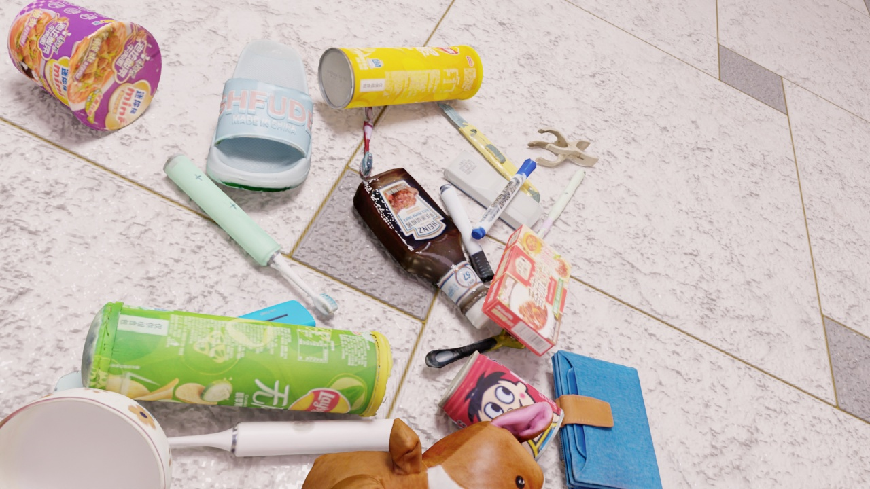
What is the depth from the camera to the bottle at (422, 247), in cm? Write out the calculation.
Edge pixels: (362, 179), (489, 319)
Real span across the view ≈ 19.8 cm
Apparent span = √((489 - 362)² + (319 - 179)²) = 189 px
Focal length ≈ 620 px
Depth = focal length × real span / apparent span = 620 × 19.8 / 189 = 65.0 cm
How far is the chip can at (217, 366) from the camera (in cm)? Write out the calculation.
Edge pixels: (84, 345), (387, 382)
Real span across the view ≈ 23.7 cm
Apparent span = √((387 - 84)² + (382 - 345)²) = 305 px
Depth = focal length × real span / apparent span = 620 × 23.7 / 305 = 48.2 cm
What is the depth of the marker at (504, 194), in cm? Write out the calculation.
Edge pixels: (533, 160), (474, 238)
Real span across the view ≈ 11.3 cm
Apparent span = √((533 - 474)² + (238 - 160)²) = 98 px
Depth = focal length × real span / apparent span = 620 × 11.3 / 98 = 71.5 cm
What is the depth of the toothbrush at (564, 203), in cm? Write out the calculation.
Edge pixels: (584, 169), (539, 236)
Real span across the view ≈ 10.2 cm
Apparent span = √((584 - 539)² + (236 - 169)²) = 81 px
Depth = focal length × real span / apparent span = 620 × 10.2 / 81 = 78.1 cm
